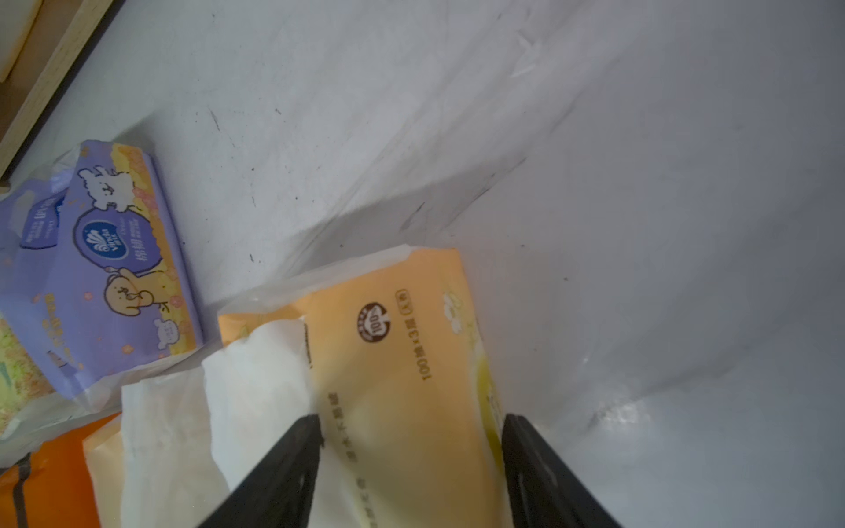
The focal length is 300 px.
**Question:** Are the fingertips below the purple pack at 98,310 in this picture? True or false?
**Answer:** True.

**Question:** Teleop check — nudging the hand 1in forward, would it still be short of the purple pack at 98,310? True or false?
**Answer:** True.

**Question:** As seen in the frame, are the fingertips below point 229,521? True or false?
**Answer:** False.

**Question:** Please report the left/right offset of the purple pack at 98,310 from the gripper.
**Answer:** Left by 6.5in.

